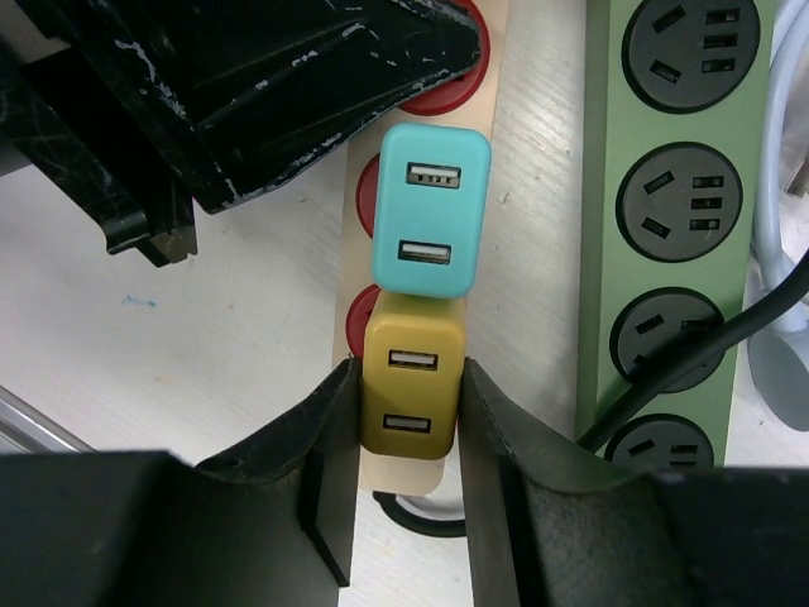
How far does the green socket strip seen at (678, 70) sit from the gripper fingertips?
4.6 inches
Robot, is the yellow plug seen at (413, 334) under 0.53 inches from your finger tips?
No
